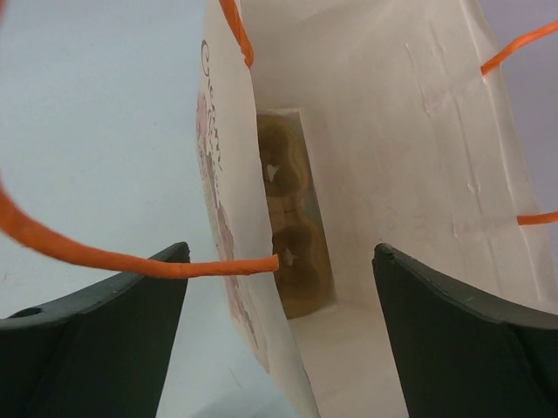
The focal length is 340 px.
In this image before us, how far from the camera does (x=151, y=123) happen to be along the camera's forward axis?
0.372 m

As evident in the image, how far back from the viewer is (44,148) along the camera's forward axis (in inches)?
13.49

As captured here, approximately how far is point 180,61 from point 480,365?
40.9 centimetres

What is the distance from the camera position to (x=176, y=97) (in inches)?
15.03

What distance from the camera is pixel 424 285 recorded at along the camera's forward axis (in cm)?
9.7

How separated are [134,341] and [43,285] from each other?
0.303 metres

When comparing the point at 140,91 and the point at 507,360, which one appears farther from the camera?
the point at 140,91

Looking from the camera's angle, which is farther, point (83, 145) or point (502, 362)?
point (83, 145)

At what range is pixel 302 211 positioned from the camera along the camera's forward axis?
0.398 m

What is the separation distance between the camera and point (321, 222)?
0.404 meters

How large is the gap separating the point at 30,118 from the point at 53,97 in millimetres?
32

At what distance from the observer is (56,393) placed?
67 millimetres

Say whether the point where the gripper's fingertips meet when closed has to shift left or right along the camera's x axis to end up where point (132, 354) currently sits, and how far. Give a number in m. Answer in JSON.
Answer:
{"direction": "left", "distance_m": 0.041}

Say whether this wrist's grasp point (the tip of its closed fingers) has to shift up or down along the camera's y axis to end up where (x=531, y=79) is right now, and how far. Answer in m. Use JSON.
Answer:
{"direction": "up", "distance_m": 0.133}

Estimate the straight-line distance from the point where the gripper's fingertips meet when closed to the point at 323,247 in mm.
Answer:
256

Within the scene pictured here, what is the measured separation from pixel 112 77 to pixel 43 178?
5.07 inches

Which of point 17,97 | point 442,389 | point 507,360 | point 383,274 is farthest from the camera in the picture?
point 17,97

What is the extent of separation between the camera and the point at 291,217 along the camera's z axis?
39.4cm

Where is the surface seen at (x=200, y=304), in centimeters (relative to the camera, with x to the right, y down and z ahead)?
(-8.8, 10.0, 36.5)

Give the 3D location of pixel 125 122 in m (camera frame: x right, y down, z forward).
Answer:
(-0.169, -0.096, 0.365)

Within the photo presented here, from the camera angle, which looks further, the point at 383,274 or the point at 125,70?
the point at 125,70

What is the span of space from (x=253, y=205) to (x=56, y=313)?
0.271 feet

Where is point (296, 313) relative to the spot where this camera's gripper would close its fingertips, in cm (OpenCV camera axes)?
(1.7, 9.7, 23.1)

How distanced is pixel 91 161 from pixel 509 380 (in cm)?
38.7

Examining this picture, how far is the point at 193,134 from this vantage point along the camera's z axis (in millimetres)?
382

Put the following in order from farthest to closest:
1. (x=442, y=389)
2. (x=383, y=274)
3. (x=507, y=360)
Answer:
1. (x=383, y=274)
2. (x=442, y=389)
3. (x=507, y=360)

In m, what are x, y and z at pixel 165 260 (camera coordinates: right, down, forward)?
(-0.042, 0.018, 0.123)
